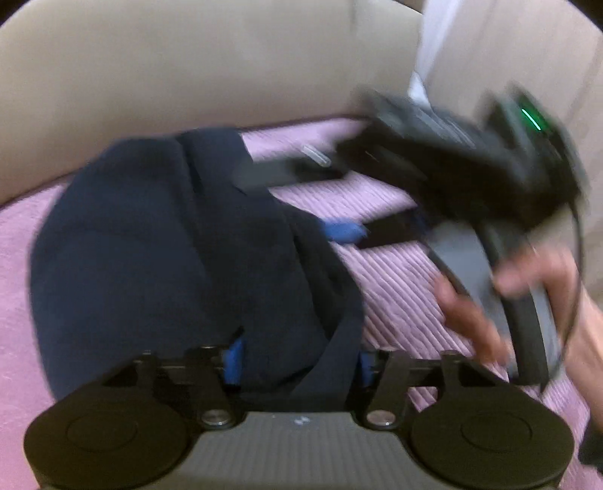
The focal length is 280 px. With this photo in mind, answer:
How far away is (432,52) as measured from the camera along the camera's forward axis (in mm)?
843

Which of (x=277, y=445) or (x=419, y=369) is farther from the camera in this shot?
(x=419, y=369)

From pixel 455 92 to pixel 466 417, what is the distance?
1245 mm

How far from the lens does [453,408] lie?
0.191 feet

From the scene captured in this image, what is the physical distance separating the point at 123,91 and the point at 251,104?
227mm

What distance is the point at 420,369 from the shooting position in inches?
3.30

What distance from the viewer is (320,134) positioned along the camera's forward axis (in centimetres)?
52.1

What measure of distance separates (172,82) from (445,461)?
0.468 metres

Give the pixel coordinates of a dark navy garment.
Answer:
(158, 241)

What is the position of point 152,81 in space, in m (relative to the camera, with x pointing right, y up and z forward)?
(-0.216, 0.262, 0.294)

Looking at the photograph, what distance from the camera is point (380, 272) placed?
32.4cm

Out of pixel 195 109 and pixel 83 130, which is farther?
pixel 195 109

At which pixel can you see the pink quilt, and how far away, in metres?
[395, 271], 0.331 metres

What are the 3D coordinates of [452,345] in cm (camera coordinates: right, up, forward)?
(16.1, -8.8, 26.7)

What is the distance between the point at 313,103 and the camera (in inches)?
20.25

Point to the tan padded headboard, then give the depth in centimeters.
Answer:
[188, 68], 31.4 centimeters

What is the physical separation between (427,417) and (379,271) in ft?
0.911

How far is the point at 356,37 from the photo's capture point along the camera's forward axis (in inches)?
17.40

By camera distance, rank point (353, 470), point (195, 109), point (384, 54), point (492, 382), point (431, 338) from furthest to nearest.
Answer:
point (384, 54), point (195, 109), point (431, 338), point (492, 382), point (353, 470)

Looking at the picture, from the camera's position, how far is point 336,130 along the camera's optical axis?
55.4 cm
